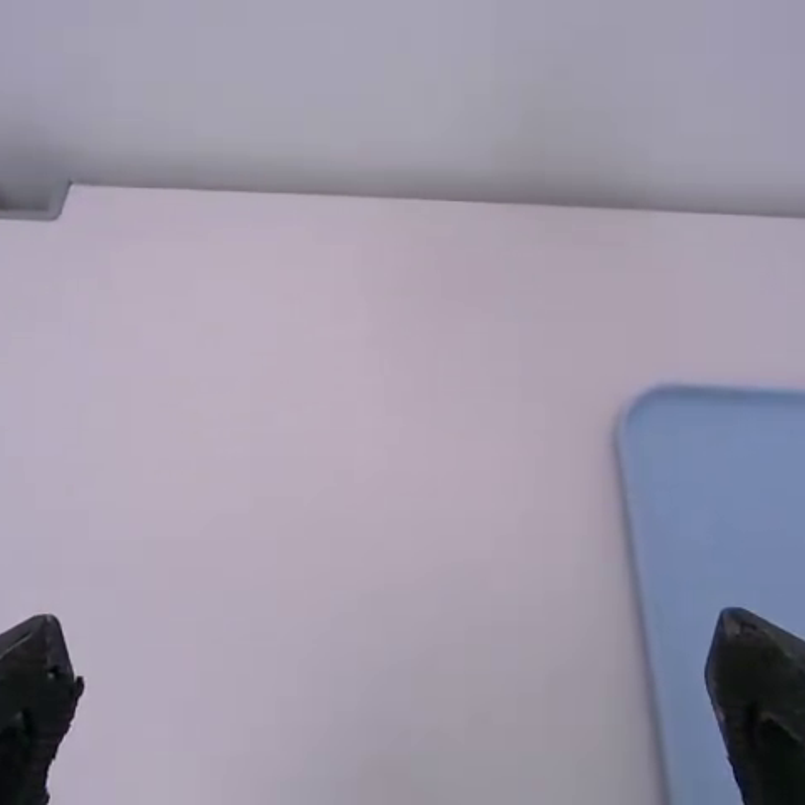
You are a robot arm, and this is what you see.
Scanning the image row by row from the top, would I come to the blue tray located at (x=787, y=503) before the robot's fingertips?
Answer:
Yes.
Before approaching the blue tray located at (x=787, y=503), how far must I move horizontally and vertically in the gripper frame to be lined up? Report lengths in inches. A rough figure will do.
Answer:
8in to the right, 4in down.
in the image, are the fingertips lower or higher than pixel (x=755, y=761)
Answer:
Higher.
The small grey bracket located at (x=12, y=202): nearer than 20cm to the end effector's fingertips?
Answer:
No.
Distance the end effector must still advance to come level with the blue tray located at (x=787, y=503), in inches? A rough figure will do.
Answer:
~8in.
